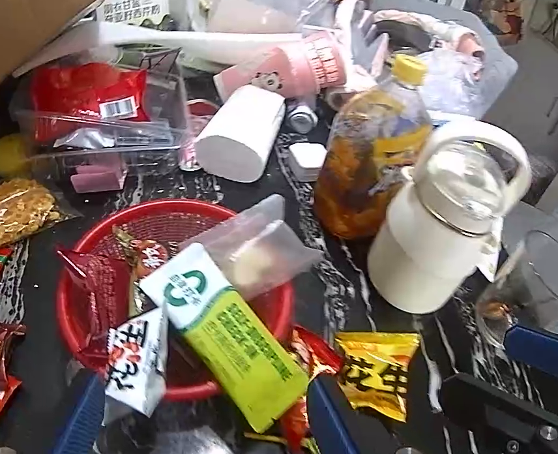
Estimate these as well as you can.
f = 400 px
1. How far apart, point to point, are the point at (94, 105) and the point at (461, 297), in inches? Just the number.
18.4
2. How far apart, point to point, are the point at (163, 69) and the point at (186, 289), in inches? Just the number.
16.0
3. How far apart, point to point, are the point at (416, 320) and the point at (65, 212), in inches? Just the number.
14.9
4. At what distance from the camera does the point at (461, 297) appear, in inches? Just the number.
16.5
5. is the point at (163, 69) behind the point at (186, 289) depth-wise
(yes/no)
yes
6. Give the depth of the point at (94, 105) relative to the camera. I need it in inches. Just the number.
16.1
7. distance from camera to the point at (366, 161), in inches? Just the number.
14.0
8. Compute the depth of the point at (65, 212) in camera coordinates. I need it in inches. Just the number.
14.7
